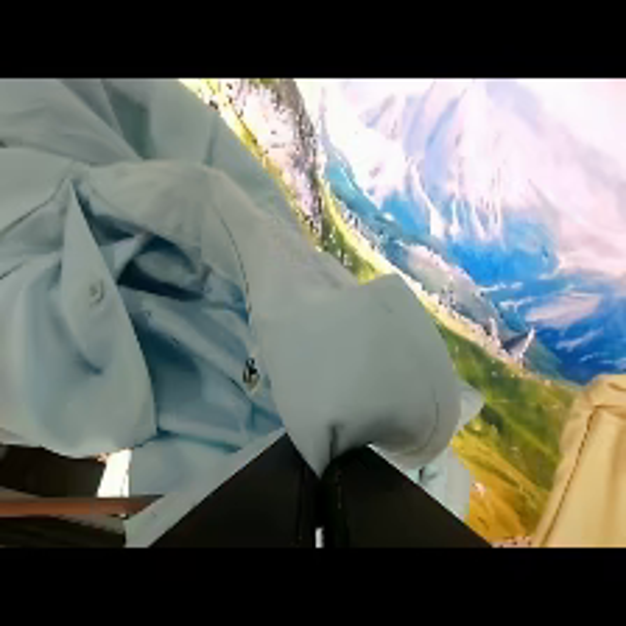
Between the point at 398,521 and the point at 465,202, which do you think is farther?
the point at 465,202

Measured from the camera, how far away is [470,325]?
1.885 feet

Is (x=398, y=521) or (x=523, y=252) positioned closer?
(x=398, y=521)

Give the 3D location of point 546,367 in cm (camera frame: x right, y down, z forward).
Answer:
(25.2, 1.8, 59.7)

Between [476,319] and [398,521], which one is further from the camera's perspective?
[476,319]

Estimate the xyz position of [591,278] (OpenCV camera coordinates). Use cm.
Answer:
(29.4, -6.5, 59.8)

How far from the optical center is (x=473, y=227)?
565mm

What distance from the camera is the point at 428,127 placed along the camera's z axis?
0.55 metres

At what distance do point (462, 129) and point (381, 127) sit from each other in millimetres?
74

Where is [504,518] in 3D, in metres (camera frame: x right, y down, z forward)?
(0.215, 0.160, 0.601)

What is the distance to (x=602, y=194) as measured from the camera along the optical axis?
590 millimetres

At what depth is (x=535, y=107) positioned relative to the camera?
0.56 metres

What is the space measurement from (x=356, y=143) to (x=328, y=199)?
2.03 inches

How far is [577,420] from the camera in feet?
1.98

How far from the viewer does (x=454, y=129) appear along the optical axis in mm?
550

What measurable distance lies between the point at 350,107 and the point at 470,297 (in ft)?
0.64

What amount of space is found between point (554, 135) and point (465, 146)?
0.284 ft

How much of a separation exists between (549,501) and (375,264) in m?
0.28

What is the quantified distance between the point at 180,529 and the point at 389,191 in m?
0.48

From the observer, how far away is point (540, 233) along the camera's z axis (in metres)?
0.58

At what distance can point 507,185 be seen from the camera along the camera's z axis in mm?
567
